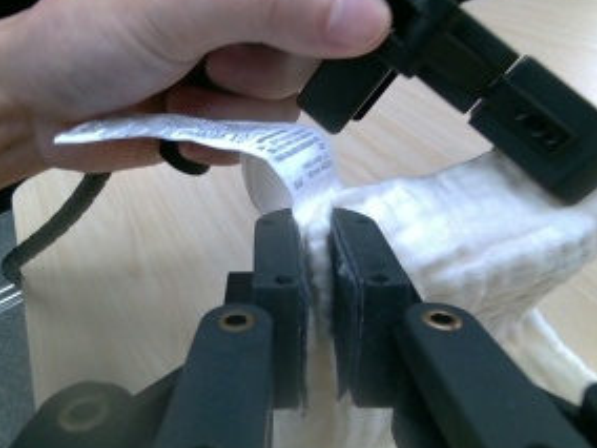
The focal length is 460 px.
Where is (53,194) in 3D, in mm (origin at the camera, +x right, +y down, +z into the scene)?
(-205, -25, 370)

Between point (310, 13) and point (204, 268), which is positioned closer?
point (310, 13)

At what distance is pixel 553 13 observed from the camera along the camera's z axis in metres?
0.47

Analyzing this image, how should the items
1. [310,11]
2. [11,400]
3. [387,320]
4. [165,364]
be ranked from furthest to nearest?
[11,400] → [165,364] → [310,11] → [387,320]

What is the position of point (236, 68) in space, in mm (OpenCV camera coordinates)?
(-22, -56, 163)

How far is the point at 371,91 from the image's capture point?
158 mm

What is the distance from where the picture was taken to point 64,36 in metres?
0.14

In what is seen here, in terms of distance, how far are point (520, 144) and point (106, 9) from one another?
127 millimetres

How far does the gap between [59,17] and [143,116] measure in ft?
0.14

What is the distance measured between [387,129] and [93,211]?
0.24 meters

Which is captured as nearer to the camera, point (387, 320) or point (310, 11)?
point (387, 320)

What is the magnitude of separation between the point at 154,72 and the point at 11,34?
5.4 cm

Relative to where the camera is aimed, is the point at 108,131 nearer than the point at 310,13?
No

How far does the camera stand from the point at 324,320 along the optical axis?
0.10 meters

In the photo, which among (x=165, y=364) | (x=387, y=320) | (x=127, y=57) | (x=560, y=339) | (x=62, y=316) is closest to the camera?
(x=387, y=320)

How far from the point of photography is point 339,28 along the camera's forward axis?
0.12m

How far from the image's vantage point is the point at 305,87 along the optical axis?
16.5 centimetres

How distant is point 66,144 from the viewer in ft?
0.58

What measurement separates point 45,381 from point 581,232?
0.26 meters

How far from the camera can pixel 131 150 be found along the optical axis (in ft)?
0.60

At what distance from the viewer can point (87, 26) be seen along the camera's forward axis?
142 millimetres

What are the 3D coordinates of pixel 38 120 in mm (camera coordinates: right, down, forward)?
(-101, -40, 171)

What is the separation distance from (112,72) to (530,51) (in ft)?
1.31
